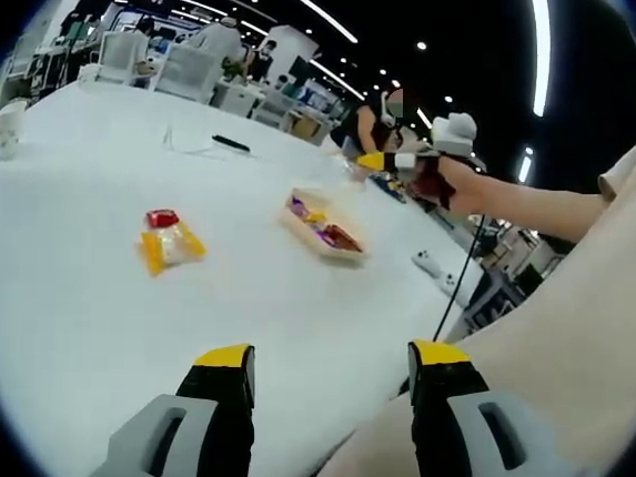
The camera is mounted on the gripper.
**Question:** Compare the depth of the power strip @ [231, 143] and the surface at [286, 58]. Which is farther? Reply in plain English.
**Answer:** Of the power strip @ [231, 143] and the surface at [286, 58], the one farther from the camera is the surface at [286, 58].

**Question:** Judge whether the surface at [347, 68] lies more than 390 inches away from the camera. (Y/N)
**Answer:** N

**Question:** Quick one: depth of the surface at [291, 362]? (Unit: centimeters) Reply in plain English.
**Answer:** The estimated depth of the surface at [291, 362] from the camera is 21.8 centimeters.

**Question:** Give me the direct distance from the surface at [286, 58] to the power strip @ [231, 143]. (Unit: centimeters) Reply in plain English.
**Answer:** Measured in 3D, the distance from the surface at [286, 58] to the power strip @ [231, 143] is 549.4 centimeters.

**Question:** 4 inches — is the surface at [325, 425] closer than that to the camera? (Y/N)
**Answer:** N

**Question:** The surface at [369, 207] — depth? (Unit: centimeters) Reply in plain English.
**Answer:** The z-distance from the camera to the surface at [369, 207] is 86.1 centimeters.

